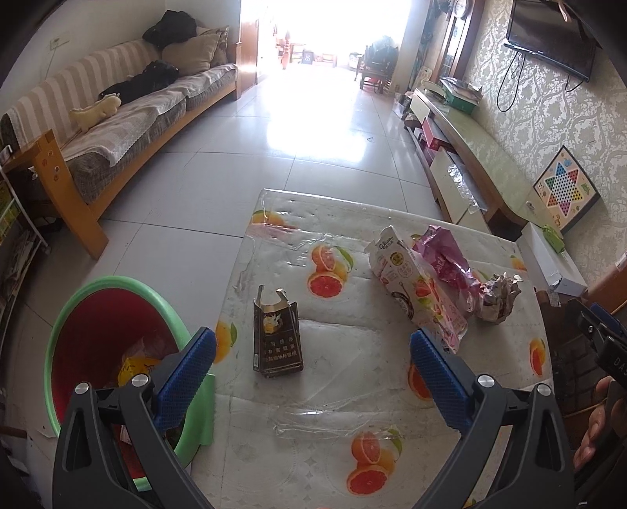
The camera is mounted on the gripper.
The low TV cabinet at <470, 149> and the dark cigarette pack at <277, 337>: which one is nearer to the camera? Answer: It's the dark cigarette pack.
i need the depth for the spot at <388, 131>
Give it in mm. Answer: It's 1646 millimetres away.
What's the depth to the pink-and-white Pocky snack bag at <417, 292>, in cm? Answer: It's roughly 22.6 centimetres from the lens.
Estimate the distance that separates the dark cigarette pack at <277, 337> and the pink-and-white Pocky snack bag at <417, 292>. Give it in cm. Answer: About 14.6 centimetres.
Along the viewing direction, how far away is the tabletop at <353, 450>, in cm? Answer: 18.0 centimetres.
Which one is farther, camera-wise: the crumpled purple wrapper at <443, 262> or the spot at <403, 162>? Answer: The spot at <403, 162>, I'd say.
